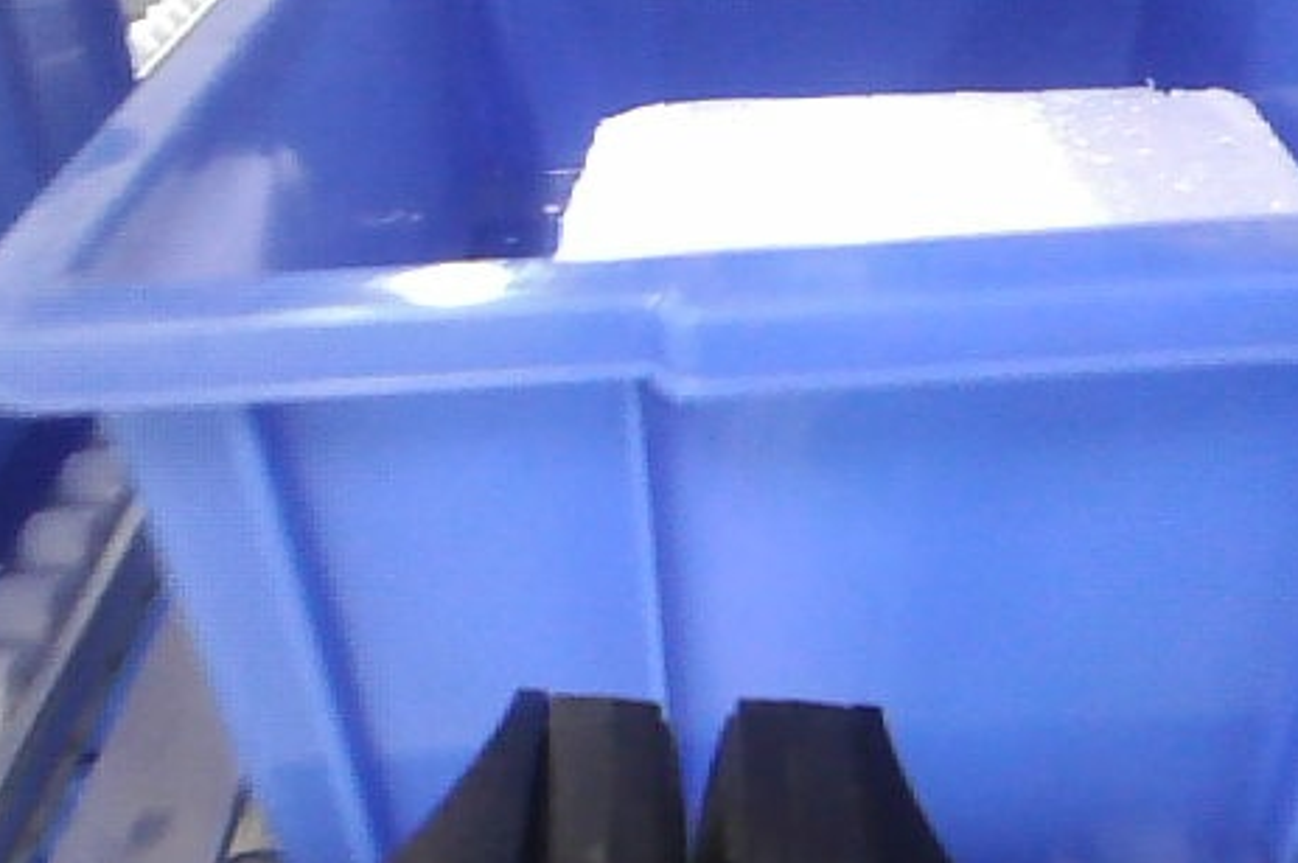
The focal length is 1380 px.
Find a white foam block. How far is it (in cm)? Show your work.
Location: (707, 175)
Edges: (577, 185), (1279, 142)
Apparent size = sqrt((1279 - 577)^2 + (185 - 142)^2) = 703 px
Actual size ≈ 24.3 cm
Depth = focal length * actual size / apparent size = 1380 * 24.3 / 703 = 47.7 cm
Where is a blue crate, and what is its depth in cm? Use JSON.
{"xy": [1181, 525], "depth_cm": 25.7}
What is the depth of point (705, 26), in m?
0.645
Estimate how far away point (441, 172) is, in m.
0.548
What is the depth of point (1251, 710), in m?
0.286
